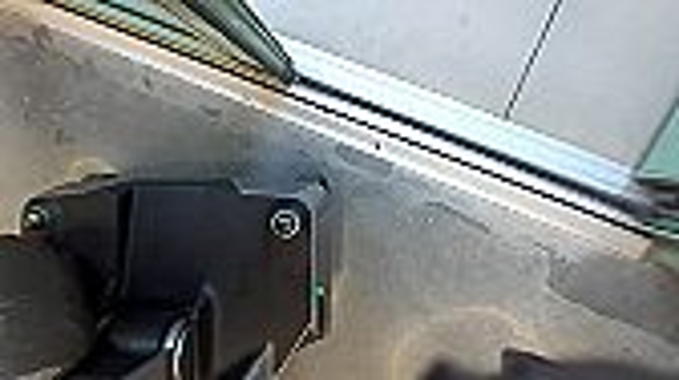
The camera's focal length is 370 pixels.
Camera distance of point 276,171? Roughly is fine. Point 276,171 sits about 96 cm away.
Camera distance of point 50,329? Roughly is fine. Point 50,329 sits about 55 cm away.
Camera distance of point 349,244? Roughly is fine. Point 349,244 sits about 96 cm away.
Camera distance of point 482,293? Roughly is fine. Point 482,293 sits about 92 cm away.
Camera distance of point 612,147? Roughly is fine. Point 612,147 sits about 84 cm away.
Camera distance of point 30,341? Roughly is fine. Point 30,341 sits about 52 cm away.
